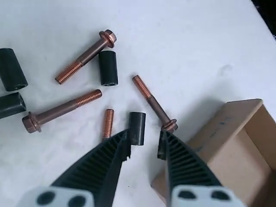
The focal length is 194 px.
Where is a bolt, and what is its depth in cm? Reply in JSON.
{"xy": [154, 103], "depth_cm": 21.4}
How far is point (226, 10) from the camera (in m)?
0.277
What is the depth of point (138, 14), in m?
0.225
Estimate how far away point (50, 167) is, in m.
0.181
